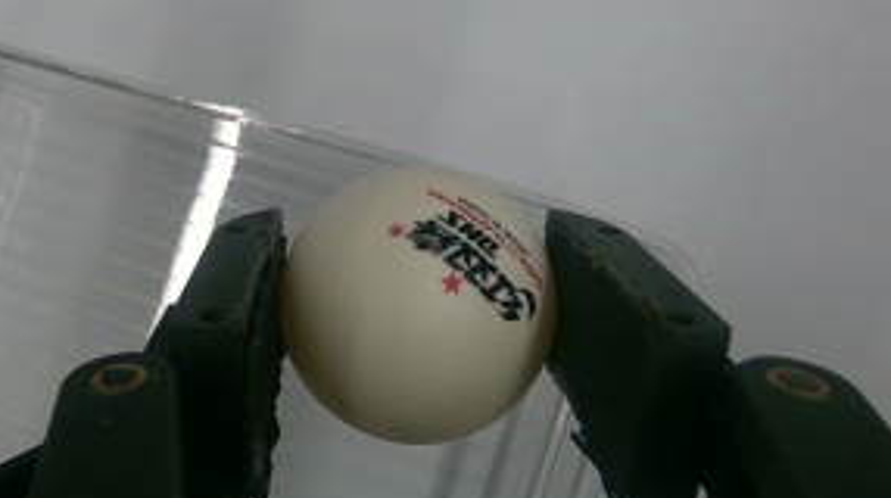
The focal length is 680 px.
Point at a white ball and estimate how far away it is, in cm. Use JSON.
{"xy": [419, 303], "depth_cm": 7.1}
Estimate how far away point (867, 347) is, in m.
0.21
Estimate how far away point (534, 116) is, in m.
0.23
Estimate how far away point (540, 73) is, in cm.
22.8
